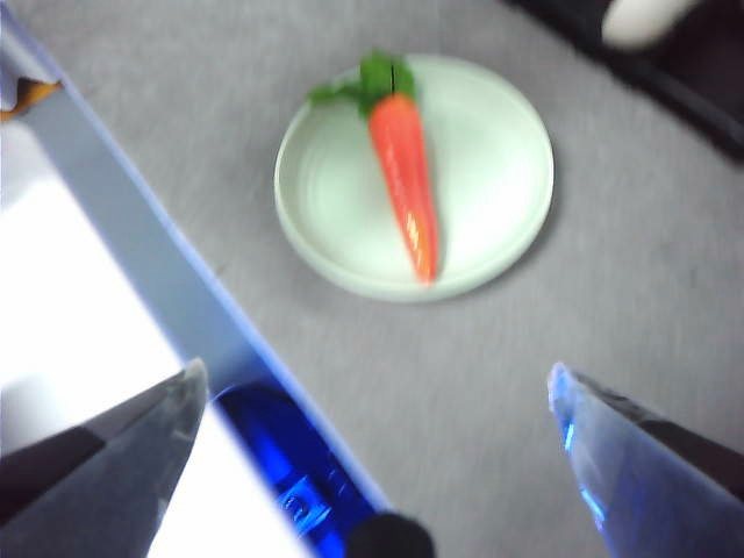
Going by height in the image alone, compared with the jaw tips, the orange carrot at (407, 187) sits higher.
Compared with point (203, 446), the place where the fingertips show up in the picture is higher.
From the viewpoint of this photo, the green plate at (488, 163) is 39.8 cm away.
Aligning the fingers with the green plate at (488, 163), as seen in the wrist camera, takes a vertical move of 0.9 cm up.
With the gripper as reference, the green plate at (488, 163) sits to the right.
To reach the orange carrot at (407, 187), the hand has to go right.
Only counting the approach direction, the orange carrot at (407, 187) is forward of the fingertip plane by 24.9 cm.
